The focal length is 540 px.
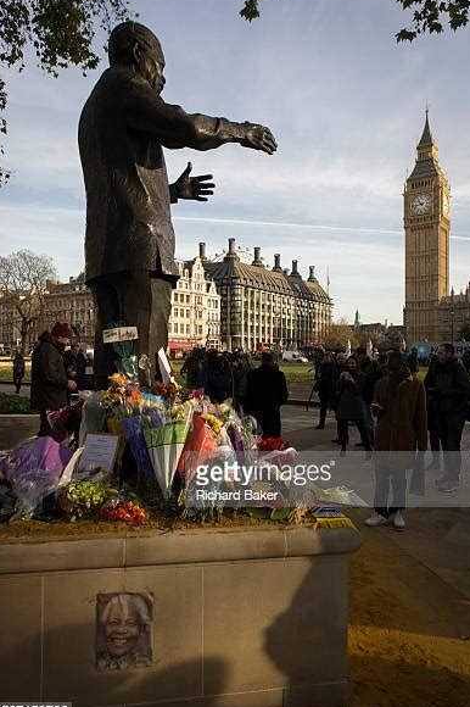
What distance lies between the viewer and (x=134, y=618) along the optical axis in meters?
2.33

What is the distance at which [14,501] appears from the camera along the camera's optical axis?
2619 millimetres

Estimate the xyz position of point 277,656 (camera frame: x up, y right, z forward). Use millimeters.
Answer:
(-1389, 193, 2478)

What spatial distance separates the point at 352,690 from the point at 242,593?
2.74ft

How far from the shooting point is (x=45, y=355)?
19.9ft

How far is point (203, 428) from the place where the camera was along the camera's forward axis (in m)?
2.82

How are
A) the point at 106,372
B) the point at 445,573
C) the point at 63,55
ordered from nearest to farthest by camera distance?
the point at 106,372
the point at 445,573
the point at 63,55

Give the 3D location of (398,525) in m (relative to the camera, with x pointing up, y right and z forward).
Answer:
(-1.72, 1.64, 5.40)

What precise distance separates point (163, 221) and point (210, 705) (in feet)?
8.73

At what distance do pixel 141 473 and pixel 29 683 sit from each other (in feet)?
3.38

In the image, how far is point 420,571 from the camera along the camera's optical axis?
169 inches

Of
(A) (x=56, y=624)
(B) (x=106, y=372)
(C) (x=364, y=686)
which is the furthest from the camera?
(B) (x=106, y=372)

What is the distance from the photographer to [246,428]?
3.18 m

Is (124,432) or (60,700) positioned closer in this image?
(60,700)

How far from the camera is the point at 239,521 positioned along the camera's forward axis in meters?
2.56

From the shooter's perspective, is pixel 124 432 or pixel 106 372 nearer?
pixel 124 432

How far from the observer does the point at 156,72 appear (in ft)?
11.5

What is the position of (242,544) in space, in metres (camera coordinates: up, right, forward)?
(-0.85, 0.04, 2.41)

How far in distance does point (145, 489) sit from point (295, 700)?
121cm

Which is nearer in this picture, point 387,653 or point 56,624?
point 56,624

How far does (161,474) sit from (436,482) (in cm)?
557

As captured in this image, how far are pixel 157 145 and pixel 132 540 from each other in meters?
2.48

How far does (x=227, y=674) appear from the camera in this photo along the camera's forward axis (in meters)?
2.42
